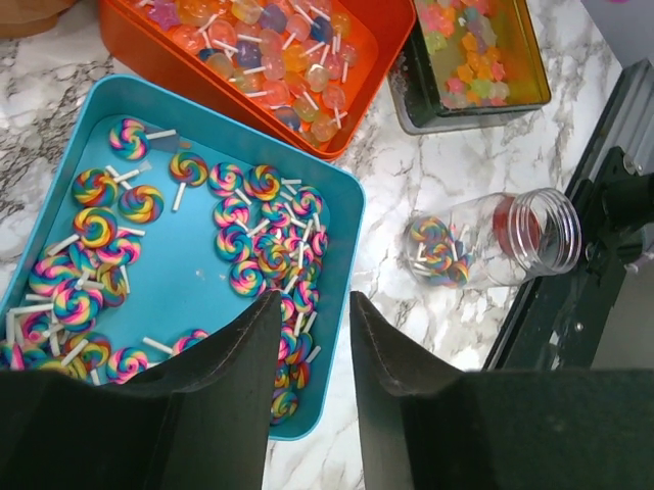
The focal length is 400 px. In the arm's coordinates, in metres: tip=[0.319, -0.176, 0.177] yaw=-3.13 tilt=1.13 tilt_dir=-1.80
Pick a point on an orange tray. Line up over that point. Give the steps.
Orange tray: pixel (133, 38)
Where the gripper would land: (222, 314)
Error right in the image ≈ -0.073 m
Error up in the image ≈ 0.167 m
Image right, in the arm's axes = (cos(yaw), sin(yaw)) = (cos(-3.13), sin(-3.13)) = (-1.000, -0.012)
Image up, in the arm's axes = (-sin(yaw), cos(yaw)) = (0.012, -1.000)
Move = error right · image right + error up · image up = -0.073 · (-1.000, -0.012) + 0.167 · (0.012, -1.000) = (0.075, -0.166) m
Goal = tip + move = (0.319, -0.176) + (0.075, -0.166) = (0.394, -0.342) m
Distance to move = √(0.075² + (-0.166)²) = 0.182 m
Lined up before moving (within 0.02 m)? 0.182 ≥ 0.02, so no
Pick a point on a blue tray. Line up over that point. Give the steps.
Blue tray: pixel (182, 291)
Where the gripper would land: (222, 314)
Error right in the image ≈ -0.029 m
Error up in the image ≈ 0.015 m
Image right, in the arm's axes = (cos(yaw), sin(yaw)) = (cos(-3.13), sin(-3.13)) = (-1.000, -0.012)
Image up, in the arm's axes = (-sin(yaw), cos(yaw)) = (0.012, -1.000)
Move = error right · image right + error up · image up = -0.029 · (-1.000, -0.012) + 0.015 · (0.012, -1.000) = (0.029, -0.015) m
Goal = tip + move = (0.319, -0.176) + (0.029, -0.015) = (0.348, -0.191) m
Distance to move = √(0.029² + (-0.015)²) = 0.033 m
Lined up before moving (within 0.02 m)? 0.033 ≥ 0.02, so no
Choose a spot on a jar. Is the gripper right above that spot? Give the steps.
Jar: pixel (501, 239)
Where the gripper would land: (222, 314)
Error right in the image ≈ 0.168 m
Error up in the image ≈ 0.050 m
Image right, in the arm's axes = (cos(yaw), sin(yaw)) = (cos(-3.13), sin(-3.13)) = (-1.000, -0.012)
Image up, in the arm's axes = (-sin(yaw), cos(yaw)) = (0.012, -1.000)
Move = error right · image right + error up · image up = 0.168 · (-1.000, -0.012) + 0.050 · (0.012, -1.000) = (-0.167, -0.052) m
Goal = tip + move = (0.319, -0.176) + (-0.167, -0.052) = (0.152, -0.228) m
Distance to move = √((-0.167)² + (-0.052)²) = 0.175 m
Lined up (within 0.02 m)? 0.175 ≥ 0.02, so no
